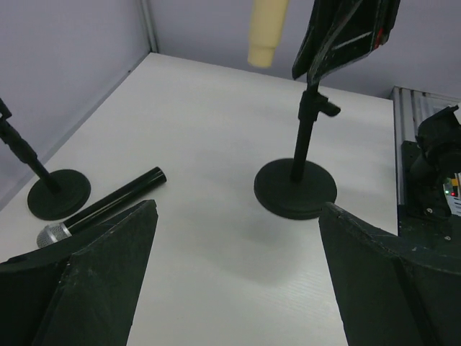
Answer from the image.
Would the centre of the photo get closer to the microphone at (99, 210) if the microphone were nudged slightly rightward?
yes

If the centre marker had to be moved to sit on the microphone, should the marker go right or left?
left

